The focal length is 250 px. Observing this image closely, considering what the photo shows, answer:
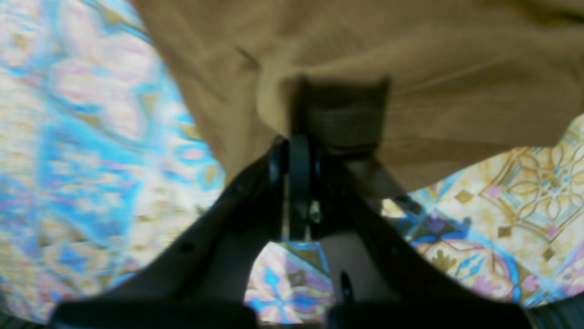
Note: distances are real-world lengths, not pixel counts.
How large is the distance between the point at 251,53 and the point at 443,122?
10.6 centimetres

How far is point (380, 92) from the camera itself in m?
0.12

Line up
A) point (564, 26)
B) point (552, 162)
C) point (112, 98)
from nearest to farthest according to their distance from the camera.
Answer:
1. point (564, 26)
2. point (552, 162)
3. point (112, 98)

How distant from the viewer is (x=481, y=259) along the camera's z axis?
16.2 cm

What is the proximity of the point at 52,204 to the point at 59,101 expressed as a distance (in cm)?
9.5

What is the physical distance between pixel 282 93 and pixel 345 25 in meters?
0.04

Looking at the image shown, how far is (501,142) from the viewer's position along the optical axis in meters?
0.12

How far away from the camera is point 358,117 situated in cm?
12.8

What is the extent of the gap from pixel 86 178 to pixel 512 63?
279 millimetres

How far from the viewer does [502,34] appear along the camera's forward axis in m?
0.10

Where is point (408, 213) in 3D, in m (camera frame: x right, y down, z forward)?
(0.072, 0.030, 0.159)

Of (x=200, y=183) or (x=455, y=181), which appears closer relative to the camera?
(x=455, y=181)

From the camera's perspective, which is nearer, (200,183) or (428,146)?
(428,146)

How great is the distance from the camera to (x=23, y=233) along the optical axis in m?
0.23

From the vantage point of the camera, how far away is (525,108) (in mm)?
116

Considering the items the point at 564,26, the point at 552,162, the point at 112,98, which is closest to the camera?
the point at 564,26

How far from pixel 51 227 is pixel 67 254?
29 millimetres

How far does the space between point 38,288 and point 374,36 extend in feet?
1.25

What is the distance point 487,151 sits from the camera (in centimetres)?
12.6

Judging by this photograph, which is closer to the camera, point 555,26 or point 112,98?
point 555,26

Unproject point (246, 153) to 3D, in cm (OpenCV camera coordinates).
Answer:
(-3.1, -0.8, 15.4)

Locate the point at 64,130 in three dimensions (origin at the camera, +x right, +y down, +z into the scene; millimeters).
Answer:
(-171, -27, 180)

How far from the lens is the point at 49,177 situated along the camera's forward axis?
198mm
